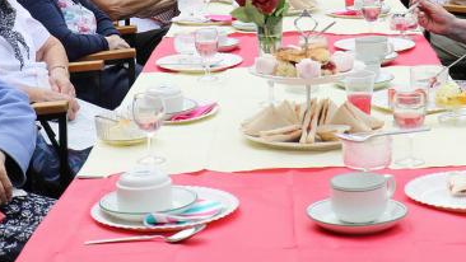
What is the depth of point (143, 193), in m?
1.977
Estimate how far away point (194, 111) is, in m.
2.711
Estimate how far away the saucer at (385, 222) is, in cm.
189.2
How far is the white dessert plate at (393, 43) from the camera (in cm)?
374.2
